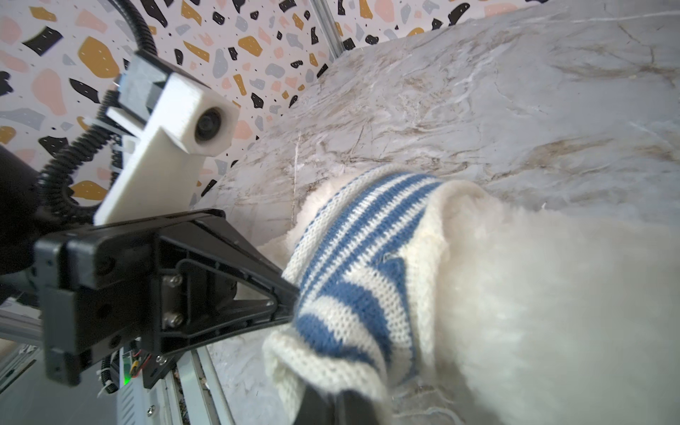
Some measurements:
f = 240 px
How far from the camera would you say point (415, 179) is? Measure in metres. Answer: Maybe 0.117 m.
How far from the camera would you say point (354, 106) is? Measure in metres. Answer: Maybe 0.498 m.
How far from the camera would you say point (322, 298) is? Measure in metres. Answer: Maybe 0.088 m.
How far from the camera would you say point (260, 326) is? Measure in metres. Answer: Maybe 0.128 m.
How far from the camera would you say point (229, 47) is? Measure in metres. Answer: Maybe 0.613 m.
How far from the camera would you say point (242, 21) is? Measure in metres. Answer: Maybe 0.617 m.
